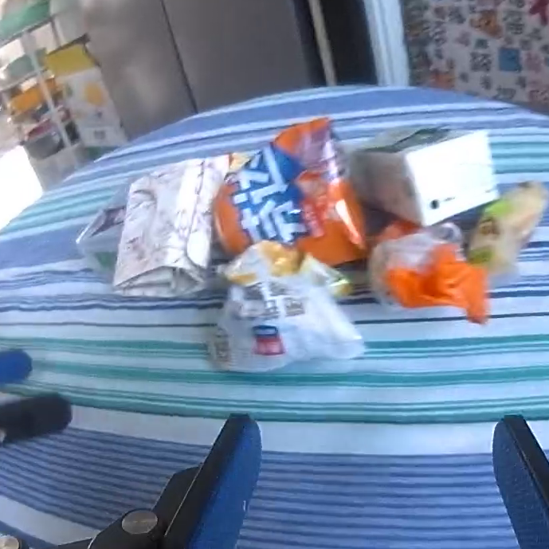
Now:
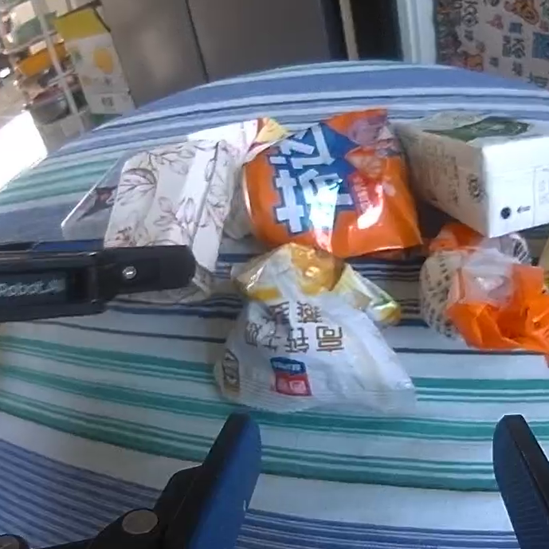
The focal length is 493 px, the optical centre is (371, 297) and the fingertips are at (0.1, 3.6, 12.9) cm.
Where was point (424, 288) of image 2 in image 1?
[372, 271]
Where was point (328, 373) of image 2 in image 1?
[296, 333]
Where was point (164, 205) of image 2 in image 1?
[164, 218]
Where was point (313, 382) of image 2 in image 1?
[285, 341]
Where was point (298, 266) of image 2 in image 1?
[268, 256]
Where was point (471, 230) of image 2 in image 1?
[410, 223]
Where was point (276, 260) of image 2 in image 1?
[251, 253]
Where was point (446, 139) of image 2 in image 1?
[385, 151]
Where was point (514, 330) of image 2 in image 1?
[433, 290]
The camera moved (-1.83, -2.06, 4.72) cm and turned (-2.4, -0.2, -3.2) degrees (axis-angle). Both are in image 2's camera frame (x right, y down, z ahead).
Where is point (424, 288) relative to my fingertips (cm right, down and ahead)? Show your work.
Match in image 1: (372, 271)
Lens distortion: small
Corrected for the turn = (372, 271) rotated by (2.4, 0.2, 3.2) degrees = (376, 250)
Disparity in x = 376 − 424 = -48 px
Pixels from centre = 376 − 371 = 5 px
Depth = (focal length × move right − pixels from centre × move ahead) ÷ disparity = (493 × (-1.83) − 5 × 4.72) ÷ (-48) = (-902.19 − 23.6) ÷ (-48) = -925.79 ÷ (-48) = 19.3 cm
Right of the camera = (x − centre x) × depth ÷ focal length = (424 − 371) × 19.3 ÷ 493 = 2.1 cm
Down from the camera = (y − centre y) × depth ÷ focal length = (288 − 297) × 19.3 ÷ 493 = -0.4 cm
From the fingertips = (right, down, depth) − fingertips = (2.1, -0.4, 19.3) − (0.1, 3.6, 12.9) = (2.0, -4.0, 6.4) cm
Between the fingers? no
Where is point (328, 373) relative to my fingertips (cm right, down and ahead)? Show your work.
Match in image 1: (296, 333)
Lens distortion: small
Corrected for the turn = (296, 333) rotated by (2.4, 0.2, 3.2) degrees = (297, 308)
Disparity in y = 308 − 373 = -65 px
Pixels from centre = 308 − 297 = 11 px
Depth = (focal length × move down − pixels from centre × move ahead) ÷ disparity = (493 × (-2.06) − 11 × 4.72) ÷ (-65) = (-1015.58 − 51.92) ÷ (-65) = -1067.5 ÷ (-65) = 16.4 cm
Right of the camera = (x − centre x) × depth ÷ focal length = (328 − 371) × 16.4 ÷ 493 = -1.4 cm
Down from the camera = (y − centre y) × depth ÷ focal length = (373 − 297) × 16.4 ÷ 493 = 2.5 cm
From the fingertips = (right, down, depth) − fingertips = (-1.4, 2.5, 16.4) − (0.1, 3.6, 12.9) = (-1.5, -1.1, 3.5) cm
Between the fingers? no
